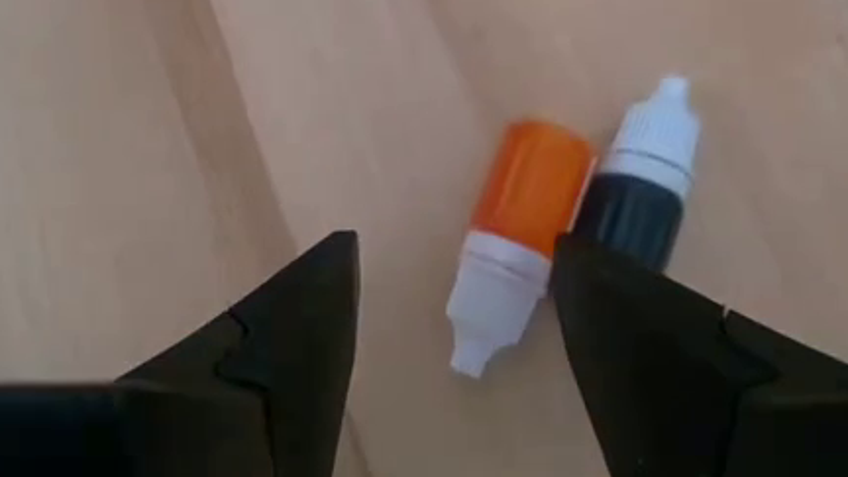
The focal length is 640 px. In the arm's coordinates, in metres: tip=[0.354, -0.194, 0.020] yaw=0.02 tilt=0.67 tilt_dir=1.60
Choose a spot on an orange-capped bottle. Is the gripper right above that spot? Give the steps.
Orange-capped bottle: at (513, 238)
Going straight down, the gripper lands at: (454, 278)
Offset right in the picture ≈ 0.011 m
Offset up in the picture ≈ 0.007 m
Picture right, in the arm's axes = (cos(yaw), sin(yaw)) = (cos(0.02), sin(0.02)) = (1.000, 0.020)
Picture up, in the arm's axes = (-sin(yaw), cos(yaw)) = (-0.020, 1.000)
Move = offset right * picture right + offset up * picture up = 0.011 * (1.000, 0.020) + 0.007 * (-0.020, 1.000) = (0.011, 0.007) m
Target = tip + move = (0.354, -0.194) + (0.011, 0.007) = (0.365, -0.187) m
Distance to move = sqrt(0.011^2 + 0.007^2) = 0.013 m
Lined up (within 0.02 m)? 0.013 < 0.02, so yes
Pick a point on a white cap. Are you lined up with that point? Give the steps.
White cap: at (658, 134)
Going straight down, the gripper lands at: (454, 278)
Offset right in the picture ≈ 0.042 m
Offset up in the picture ≈ 0.027 m
Picture right, in the arm's axes = (cos(yaw), sin(yaw)) = (cos(0.02), sin(0.02)) = (1.000, 0.020)
Picture up, in the arm's axes = (-sin(yaw), cos(yaw)) = (-0.020, 1.000)
Move = offset right * picture right + offset up * picture up = 0.042 * (1.000, 0.020) + 0.027 * (-0.020, 1.000) = (0.041, 0.028) m
Target = tip + move = (0.354, -0.194) + (0.041, 0.028) = (0.395, -0.166) m
Distance to move = sqrt(0.041^2 + 0.028^2) = 0.050 m
Lined up (within 0.02 m)? 0.050 >= 0.02, so no
